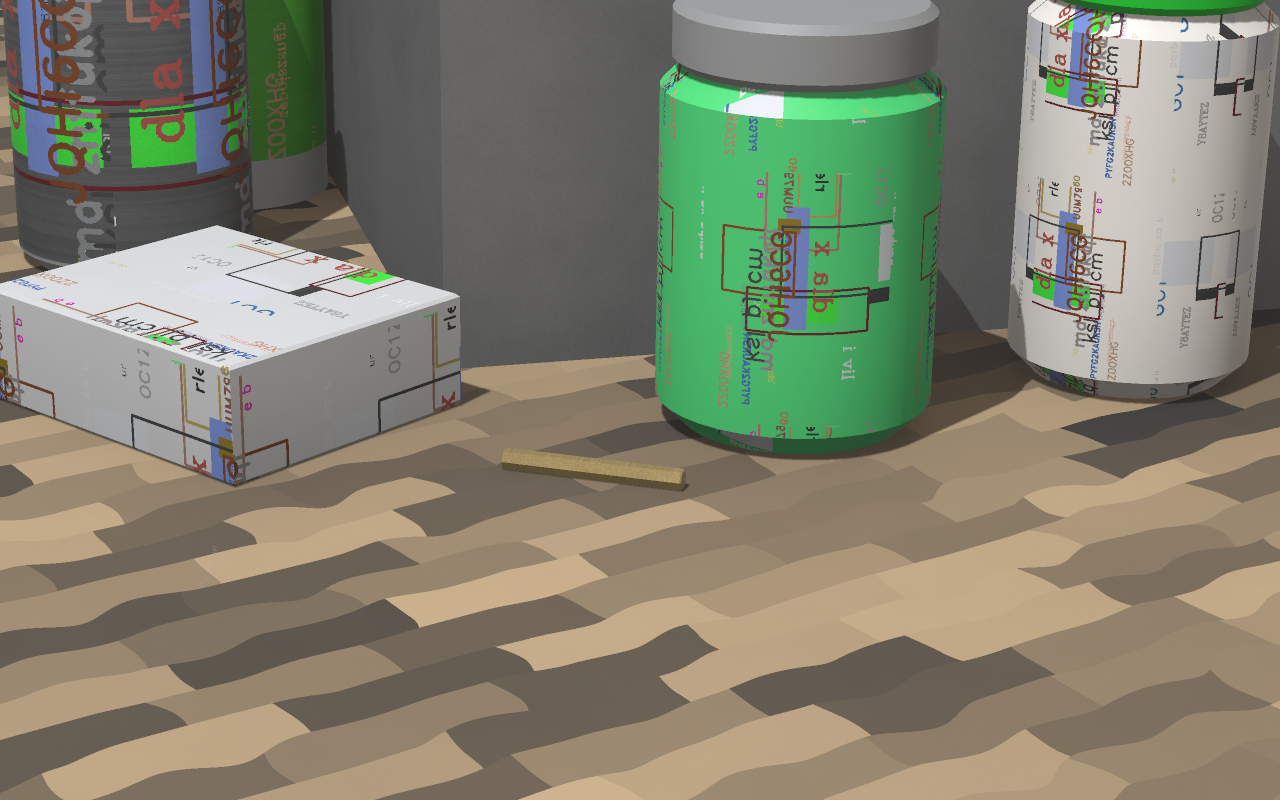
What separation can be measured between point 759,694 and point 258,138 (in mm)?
354

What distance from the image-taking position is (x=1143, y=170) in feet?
2.068

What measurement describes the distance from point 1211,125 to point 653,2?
0.137 metres

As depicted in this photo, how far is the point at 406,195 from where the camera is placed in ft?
2.311

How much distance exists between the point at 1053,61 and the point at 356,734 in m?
0.257

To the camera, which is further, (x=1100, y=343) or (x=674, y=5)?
(x=1100, y=343)

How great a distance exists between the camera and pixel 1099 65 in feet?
2.054

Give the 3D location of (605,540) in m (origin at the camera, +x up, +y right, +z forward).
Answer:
(-0.030, -0.007, 0.567)

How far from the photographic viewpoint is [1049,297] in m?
0.652

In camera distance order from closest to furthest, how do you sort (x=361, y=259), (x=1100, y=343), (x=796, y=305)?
(x=796, y=305), (x=1100, y=343), (x=361, y=259)

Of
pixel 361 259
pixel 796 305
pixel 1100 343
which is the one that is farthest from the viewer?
pixel 361 259

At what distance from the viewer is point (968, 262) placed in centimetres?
69.7

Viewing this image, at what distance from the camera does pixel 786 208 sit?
59.1 centimetres

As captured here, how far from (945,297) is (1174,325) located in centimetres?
7.4

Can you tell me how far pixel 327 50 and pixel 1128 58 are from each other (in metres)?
0.295

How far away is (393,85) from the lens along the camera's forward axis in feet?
2.334

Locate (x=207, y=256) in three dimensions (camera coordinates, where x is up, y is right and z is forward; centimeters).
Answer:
(3.6, -10.7, 66.1)

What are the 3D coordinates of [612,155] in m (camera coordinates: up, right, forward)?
(0.061, -0.007, 0.661)

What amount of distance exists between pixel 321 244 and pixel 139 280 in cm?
13.3

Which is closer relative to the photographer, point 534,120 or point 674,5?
point 674,5

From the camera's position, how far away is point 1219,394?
0.659 meters

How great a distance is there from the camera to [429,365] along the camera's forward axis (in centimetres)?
63.3

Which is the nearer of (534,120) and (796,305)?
(796,305)
